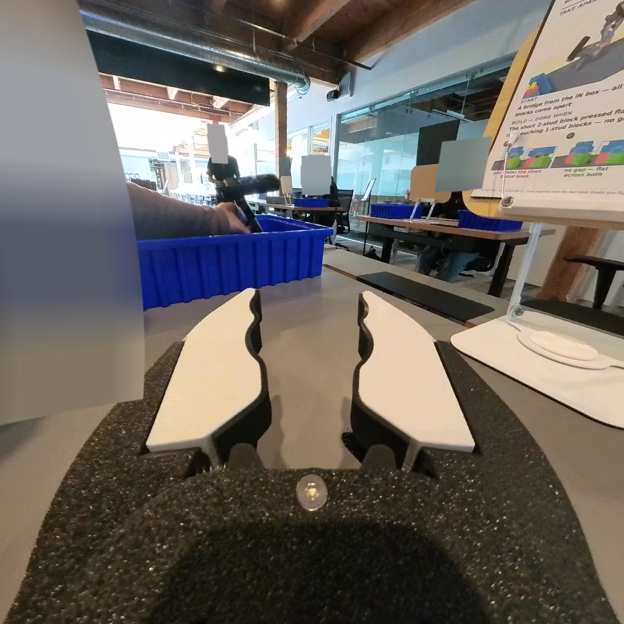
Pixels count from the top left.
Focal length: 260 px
Who's closer to the camera, pixel <290, 163> or pixel <372, 92>?
pixel <290, 163>
How much farther into the scene does pixel <111, 0> lie than pixel <333, 313>? I need it in cm. Roughly is fine. Don't use digits.
two hundred seventy-two centimetres
how about pixel <290, 10>, is it farther than 210 centimetres from the camera
True or false?
true
Am I right that pixel <407, 128> is closer to the camera than pixel <522, 20>, or not? True or false?
false
